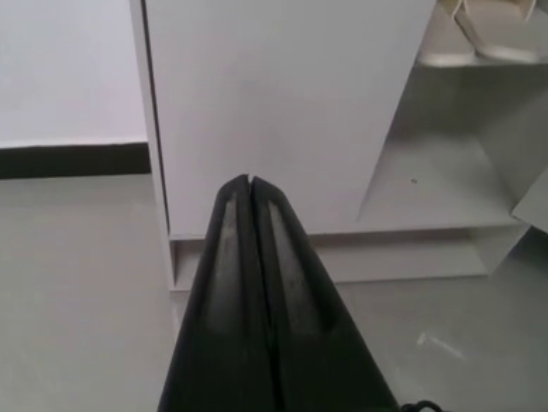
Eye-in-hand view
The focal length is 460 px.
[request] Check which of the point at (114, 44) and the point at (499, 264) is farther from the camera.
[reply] the point at (499, 264)
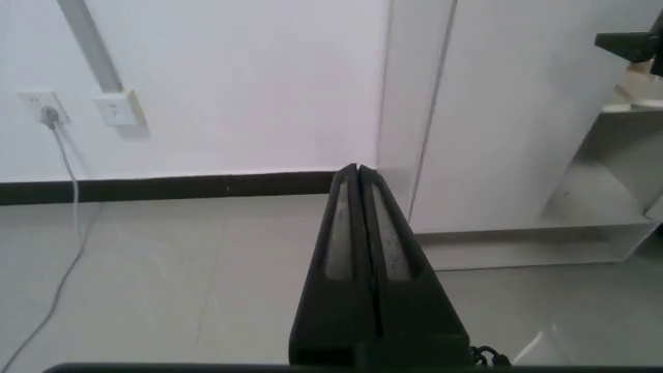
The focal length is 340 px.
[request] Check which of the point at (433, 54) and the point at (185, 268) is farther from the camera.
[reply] the point at (185, 268)
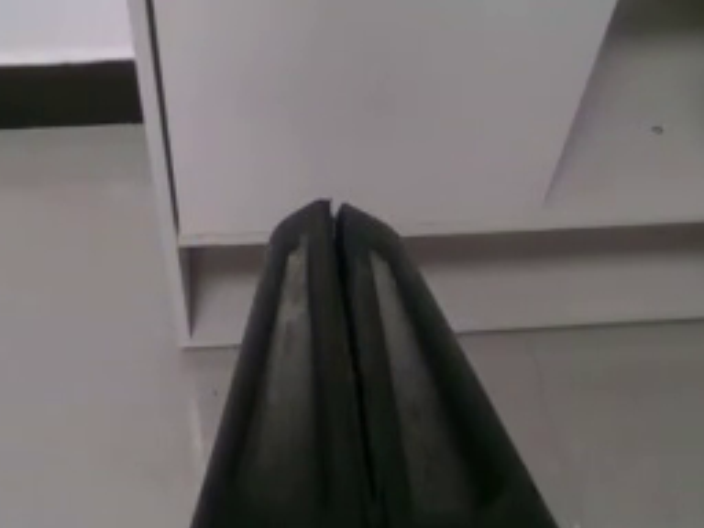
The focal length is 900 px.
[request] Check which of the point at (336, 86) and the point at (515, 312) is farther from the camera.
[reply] the point at (515, 312)
